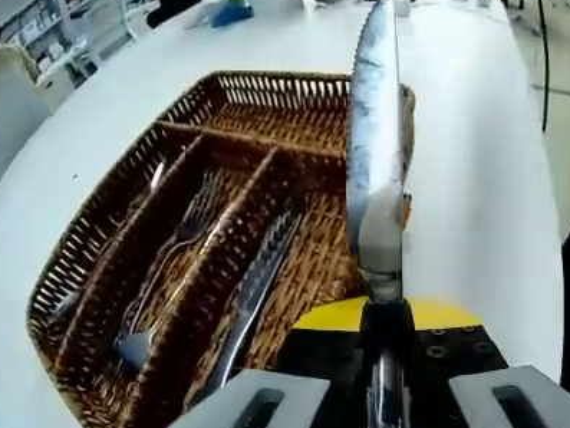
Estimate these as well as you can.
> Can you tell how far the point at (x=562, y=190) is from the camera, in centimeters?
Maybe 87.2 centimeters.
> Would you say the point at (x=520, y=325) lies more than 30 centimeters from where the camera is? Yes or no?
no
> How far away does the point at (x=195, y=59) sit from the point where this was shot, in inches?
21.4 inches, roughly.
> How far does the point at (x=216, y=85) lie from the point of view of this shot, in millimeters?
It's roughly 341 millimeters from the lens.
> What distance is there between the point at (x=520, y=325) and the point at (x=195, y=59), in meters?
The distance is about 0.645 meters.
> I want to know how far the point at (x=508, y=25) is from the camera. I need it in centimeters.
It's roughly 36.8 centimeters from the lens.
